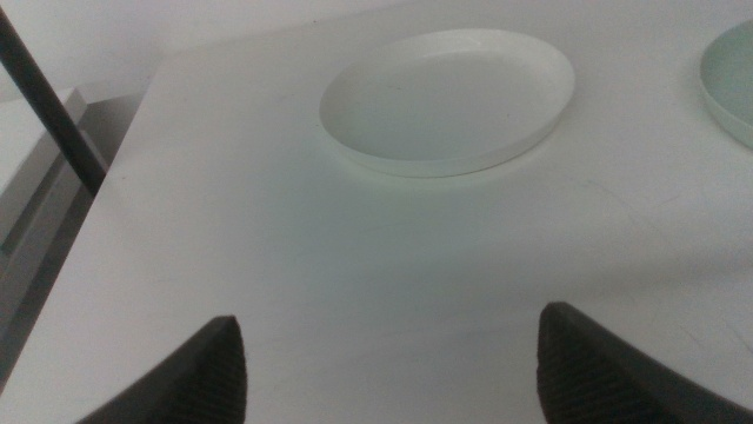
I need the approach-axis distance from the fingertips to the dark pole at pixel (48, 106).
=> about 283 mm
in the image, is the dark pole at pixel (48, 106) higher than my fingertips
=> yes
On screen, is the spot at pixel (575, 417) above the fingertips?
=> no
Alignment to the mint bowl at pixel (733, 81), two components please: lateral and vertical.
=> right by 244 mm, then up by 24 mm
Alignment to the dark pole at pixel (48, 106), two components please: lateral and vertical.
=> left by 237 mm, then up by 6 mm
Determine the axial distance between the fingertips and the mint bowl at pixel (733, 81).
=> about 278 mm
